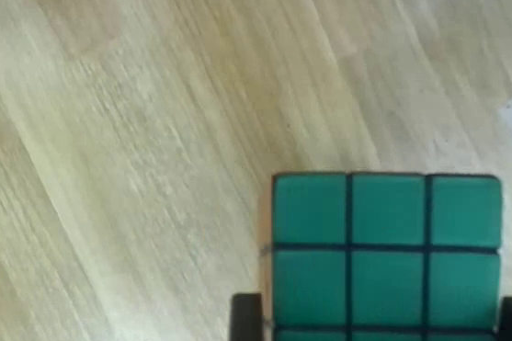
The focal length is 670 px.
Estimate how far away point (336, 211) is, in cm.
16.0
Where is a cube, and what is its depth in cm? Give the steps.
Pixel: (380, 270)
Edge pixels: (262, 288), (498, 292)
Apparent span = √((498 - 262)² + (292 - 288)²) = 236 px
True span ≈ 5.7 cm
Depth = focal length · true span / apparent span = 670 · 5.7 / 236 = 16.2 cm
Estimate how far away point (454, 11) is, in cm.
24.0
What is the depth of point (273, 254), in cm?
16.2
